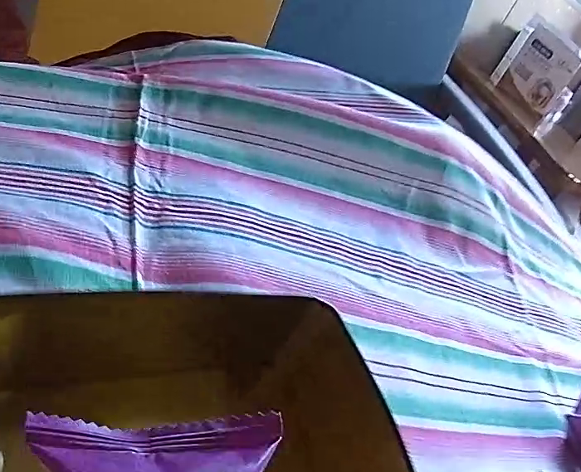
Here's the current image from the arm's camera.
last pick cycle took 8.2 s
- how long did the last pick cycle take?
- The last pick cycle took 8.2 s.
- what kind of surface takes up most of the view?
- It's mostly a striped cloth in pink, green and white, with dark thin lines.
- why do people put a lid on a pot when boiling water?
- The lid traps heat, so the water boils sooner.
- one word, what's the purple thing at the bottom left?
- Packet
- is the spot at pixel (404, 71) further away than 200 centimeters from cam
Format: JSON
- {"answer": false}
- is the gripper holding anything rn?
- No grip visible
